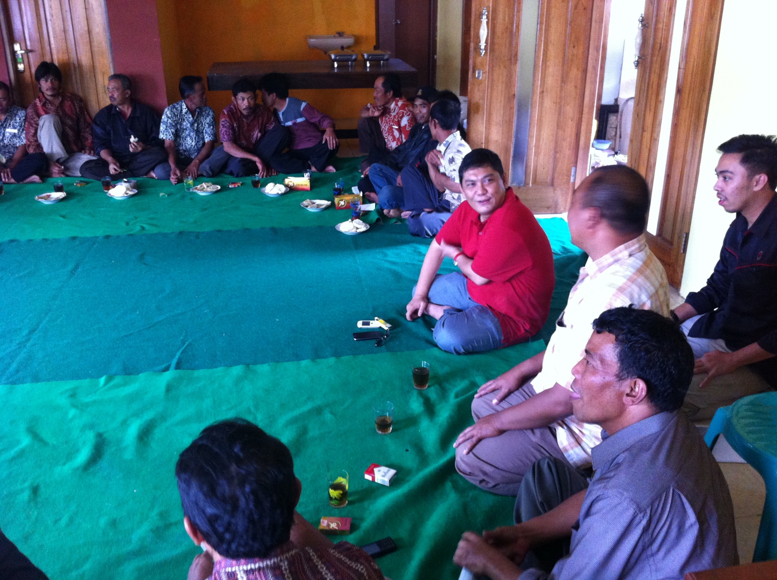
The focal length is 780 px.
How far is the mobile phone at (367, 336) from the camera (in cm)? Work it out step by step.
Edges: (352, 336), (383, 334)
Actual size across the line of sight ≈ 13.1 cm
Apparent size = √((383 - 352)² + (336 - 334)²) = 31 px
Distance = focal length × actual size / apparent size = 780 × 13.1 / 31 = 329.6 cm
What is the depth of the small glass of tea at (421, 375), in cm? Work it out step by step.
Edges: (421, 361), (421, 389)
Actual size across the line of sight ≈ 10.8 cm
Apparent size = 389 - 361 = 28 px
Distance = focal length × actual size / apparent size = 780 × 10.8 / 28 = 300.9 cm
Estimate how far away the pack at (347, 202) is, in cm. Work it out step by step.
Edges: (334, 202), (362, 200)
Actual size across the line of sight ≈ 18.7 cm
Apparent size = √((362 - 334)² + (202 - 200)²) = 28 px
Distance = focal length × actual size / apparent size = 780 × 18.7 / 28 = 520.9 cm
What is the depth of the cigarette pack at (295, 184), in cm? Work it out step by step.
Edges: (283, 183), (310, 183)
Actual size across the line of sight ≈ 19.3 cm
Apparent size = 310 - 283 = 27 px
Distance = focal length × actual size / apparent size = 780 × 19.3 / 27 = 557.6 cm
